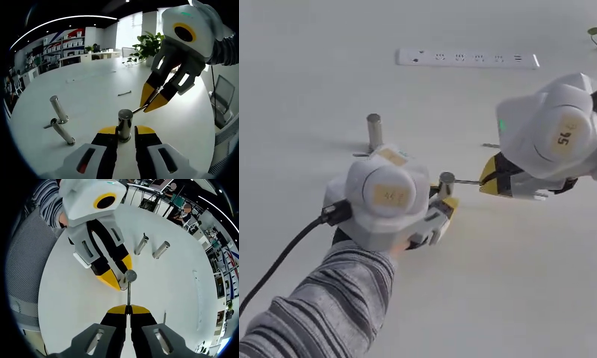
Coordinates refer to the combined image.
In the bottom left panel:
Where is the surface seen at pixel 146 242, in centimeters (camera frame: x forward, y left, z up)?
(16.8, -5.1, 6.2)

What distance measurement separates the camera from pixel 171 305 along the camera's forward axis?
0.180 meters

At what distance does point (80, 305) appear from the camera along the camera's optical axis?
0.135m

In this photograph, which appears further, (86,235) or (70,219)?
(86,235)

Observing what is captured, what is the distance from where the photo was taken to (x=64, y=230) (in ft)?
0.656

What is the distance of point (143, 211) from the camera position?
385 mm

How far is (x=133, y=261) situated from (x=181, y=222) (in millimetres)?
2427

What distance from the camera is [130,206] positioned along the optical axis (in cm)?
37.9

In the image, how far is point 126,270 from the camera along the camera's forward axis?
142 mm

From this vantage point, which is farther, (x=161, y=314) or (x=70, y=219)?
(x=161, y=314)

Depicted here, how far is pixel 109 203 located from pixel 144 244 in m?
0.132

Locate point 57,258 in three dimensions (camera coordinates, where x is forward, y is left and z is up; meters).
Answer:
(0.159, 0.186, 0.035)

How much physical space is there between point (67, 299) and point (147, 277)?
20.0 centimetres

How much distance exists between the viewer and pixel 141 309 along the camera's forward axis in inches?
3.52

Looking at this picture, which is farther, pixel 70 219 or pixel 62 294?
pixel 62 294

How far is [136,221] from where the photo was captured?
304 mm

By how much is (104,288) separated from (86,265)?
0.080 metres
